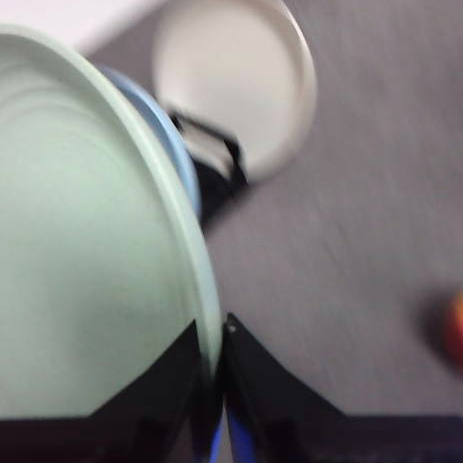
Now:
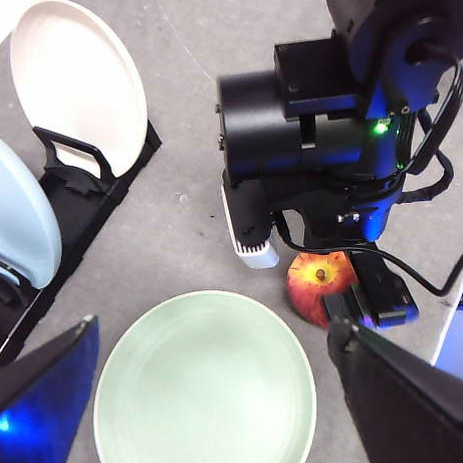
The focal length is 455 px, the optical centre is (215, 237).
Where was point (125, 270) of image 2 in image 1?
[239, 281]
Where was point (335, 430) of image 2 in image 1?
out of view
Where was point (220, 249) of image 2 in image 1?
[353, 280]
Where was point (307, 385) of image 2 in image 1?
hidden
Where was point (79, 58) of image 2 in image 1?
[237, 45]
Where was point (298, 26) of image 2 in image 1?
[456, 57]
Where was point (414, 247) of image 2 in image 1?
out of view
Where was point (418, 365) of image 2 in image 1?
on the gripper
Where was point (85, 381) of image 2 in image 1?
on the gripper
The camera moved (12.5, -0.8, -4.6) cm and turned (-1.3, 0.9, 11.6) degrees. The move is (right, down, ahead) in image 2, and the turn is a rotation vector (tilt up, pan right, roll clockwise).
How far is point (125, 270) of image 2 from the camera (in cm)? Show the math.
Same point in image 1: (239, 281)
Lens distortion: small
Without the rotation = (239, 281) rotated by (1.3, -0.9, -11.6) degrees = (239, 266)
Parallax in x = 239 - 125 = 114 px
Pixels from centre = 239 - 215 = 24 px
Depth = (focal length * move right - pixels from centre * move ahead) / parallax = (455 * 12.5 - 24 * (-4.6)) / 114 = (5687.5 - (-110.4)) / 114 = 5797.9 / 114 = 50.9 cm
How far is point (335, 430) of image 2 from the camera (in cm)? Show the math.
Same point in image 1: out of view, so can't triangulate
Estimated depth: about 38.3 cm
